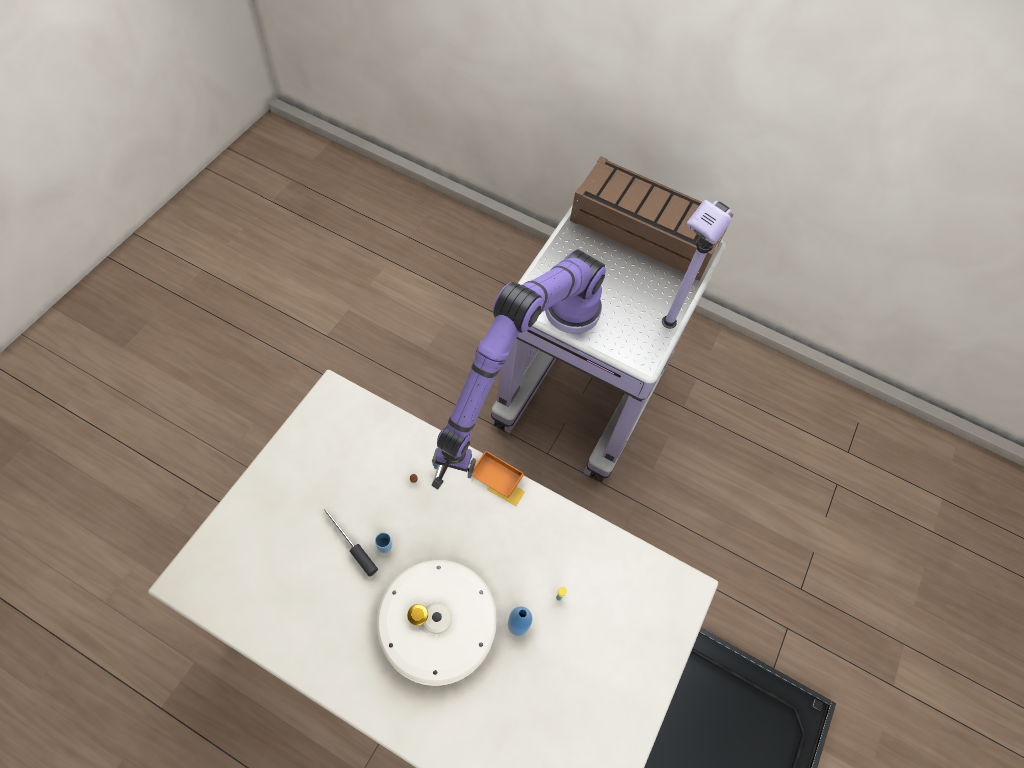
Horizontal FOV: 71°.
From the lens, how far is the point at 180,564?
217.2 cm

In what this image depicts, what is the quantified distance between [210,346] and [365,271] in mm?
825

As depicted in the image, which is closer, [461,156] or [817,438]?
[817,438]

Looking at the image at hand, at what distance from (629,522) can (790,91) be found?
1.80 m

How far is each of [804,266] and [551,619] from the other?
2003 millimetres

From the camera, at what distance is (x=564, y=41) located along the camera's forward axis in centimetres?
292.2

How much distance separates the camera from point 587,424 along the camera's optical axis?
329.6cm

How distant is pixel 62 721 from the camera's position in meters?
2.58

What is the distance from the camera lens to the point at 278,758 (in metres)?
2.57

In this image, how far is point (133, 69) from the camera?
10.540 feet

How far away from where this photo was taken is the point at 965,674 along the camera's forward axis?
2865 mm

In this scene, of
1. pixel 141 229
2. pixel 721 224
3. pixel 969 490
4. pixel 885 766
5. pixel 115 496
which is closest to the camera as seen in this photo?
pixel 721 224

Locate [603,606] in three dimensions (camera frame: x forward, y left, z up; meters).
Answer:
(2.193, -0.280, -0.681)

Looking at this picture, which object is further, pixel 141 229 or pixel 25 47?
pixel 141 229

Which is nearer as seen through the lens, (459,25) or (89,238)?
(459,25)

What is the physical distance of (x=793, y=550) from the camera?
3068mm

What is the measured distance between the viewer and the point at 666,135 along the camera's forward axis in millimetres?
3027

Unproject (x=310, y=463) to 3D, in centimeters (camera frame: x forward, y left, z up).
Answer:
(235.5, 66.3, -26.1)

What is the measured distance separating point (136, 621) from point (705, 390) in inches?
103.07

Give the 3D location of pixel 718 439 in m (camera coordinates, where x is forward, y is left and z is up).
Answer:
(3.302, -0.952, -0.256)

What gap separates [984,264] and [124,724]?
3.64 meters

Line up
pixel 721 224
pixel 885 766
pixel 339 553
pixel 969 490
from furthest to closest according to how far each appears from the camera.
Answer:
pixel 969 490, pixel 885 766, pixel 339 553, pixel 721 224

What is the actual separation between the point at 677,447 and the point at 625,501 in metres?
0.37
